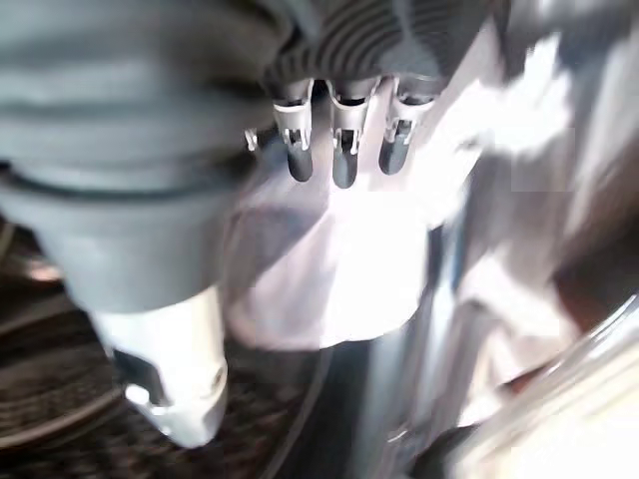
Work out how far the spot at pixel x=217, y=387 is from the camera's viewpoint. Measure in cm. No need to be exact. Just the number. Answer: 9
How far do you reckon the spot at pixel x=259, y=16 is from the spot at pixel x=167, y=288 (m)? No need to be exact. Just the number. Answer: 0.05
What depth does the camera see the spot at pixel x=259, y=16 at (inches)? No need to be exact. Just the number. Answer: 2
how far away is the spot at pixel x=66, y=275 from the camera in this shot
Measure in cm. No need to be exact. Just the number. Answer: 7
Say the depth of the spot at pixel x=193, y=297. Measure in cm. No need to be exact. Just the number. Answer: 7
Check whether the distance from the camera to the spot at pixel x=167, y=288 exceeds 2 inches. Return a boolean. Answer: True
